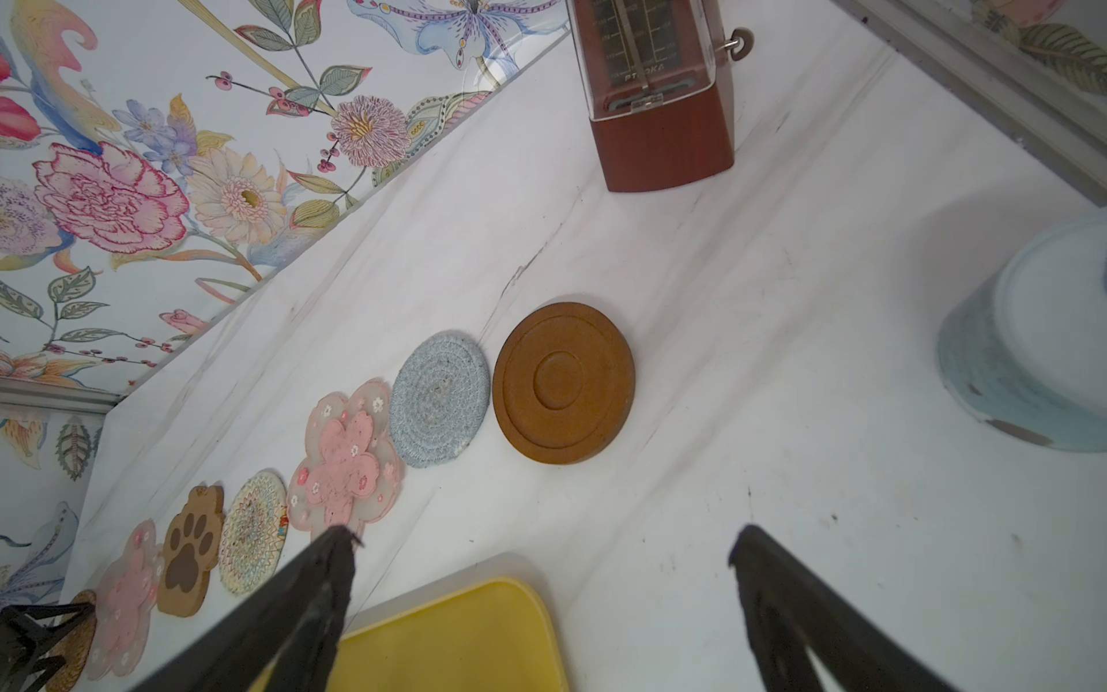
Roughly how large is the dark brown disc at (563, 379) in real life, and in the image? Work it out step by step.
Physical size ≈ 10.7 cm
Endpoints: (563, 302), (563, 463)
Apparent size = 463 − 302 = 161 px
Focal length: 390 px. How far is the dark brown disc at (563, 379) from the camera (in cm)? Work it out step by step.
Distance from the camera = focal length × physical size ÷ apparent size = 390 × 10.7 ÷ 161 = 25.9 cm
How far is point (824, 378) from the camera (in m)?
0.211
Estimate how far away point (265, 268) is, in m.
0.588
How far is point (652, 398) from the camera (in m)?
0.251
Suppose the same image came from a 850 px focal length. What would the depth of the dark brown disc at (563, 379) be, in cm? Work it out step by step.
Distance from the camera = focal length × physical size ÷ apparent size = 850 × 10.7 ÷ 161 = 56.5 cm
